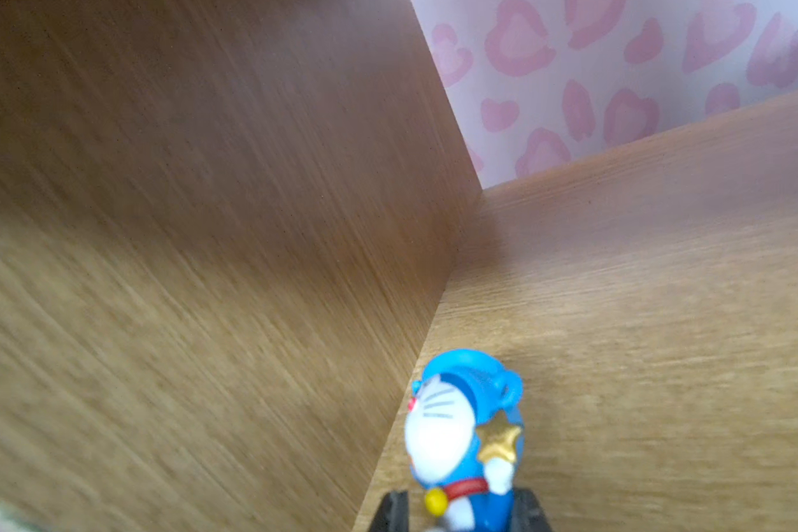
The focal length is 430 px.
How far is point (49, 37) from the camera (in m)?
0.08
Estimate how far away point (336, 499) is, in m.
0.13
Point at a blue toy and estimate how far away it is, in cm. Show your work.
Position in the image: (465, 420)
Endpoints: (412, 471), (514, 470)
Size in pixels = √((514 − 412)² + (471 − 470)²) = 102 px
Actual size ≈ 2.2 cm
Depth = focal length × actual size / size in pixels = 430 × 2.2 / 102 = 9.3 cm
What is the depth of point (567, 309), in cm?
16.9
